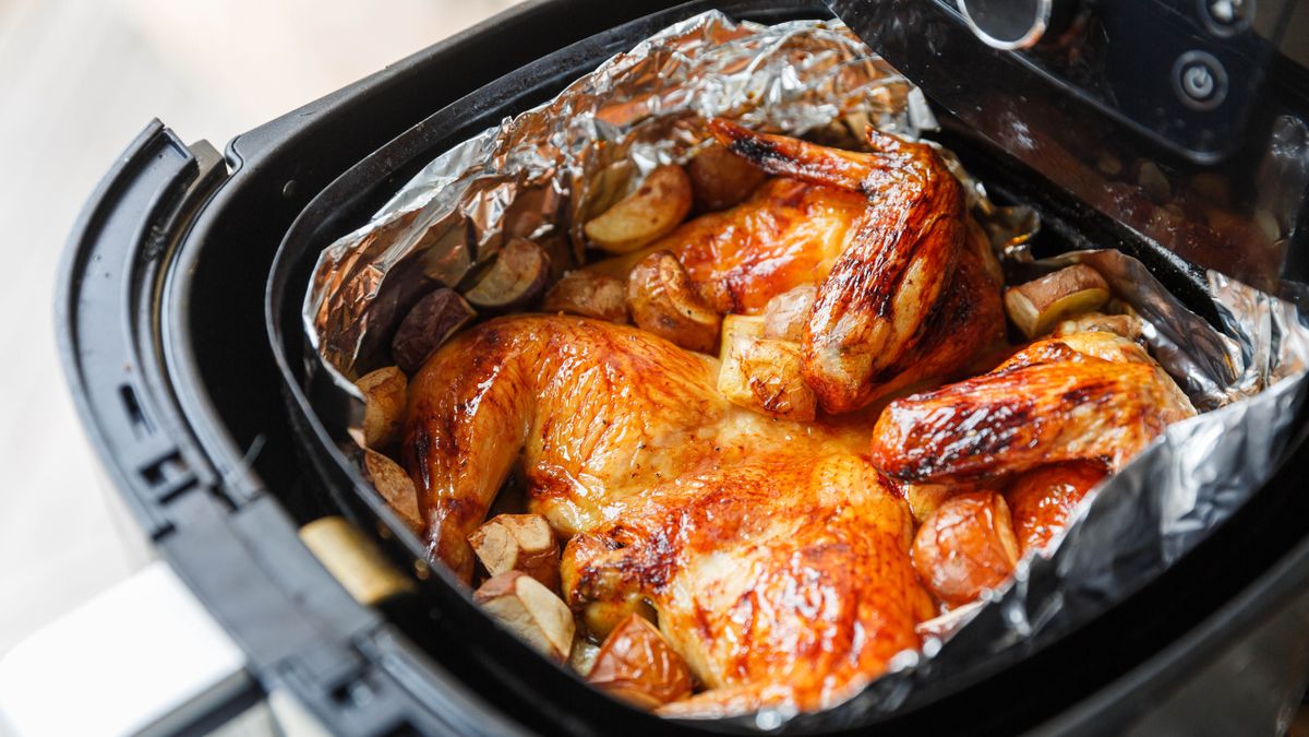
[request] More than 50 centimeters wide: is that true of the roasted whole chicken at pixel 772,482?
[reply] No
[request] Determine the physical width of the roasted potato at pixel 967,547. No need to be exact. Tell me briefly.
[reply] Around 3 centimeters, I'd say.
[request] Compute the depth of the roasted whole chicken at pixel 772,482 in camera coordinates. No need to be exact. Tell me briefly.
[reply] Maybe 52 centimeters.
[request] What's farther from the viewpoint: the crumpled foil liner at pixel 591,158 or the roasted potato at pixel 967,547? Answer in a sentence.
[reply] The crumpled foil liner is the farther one.
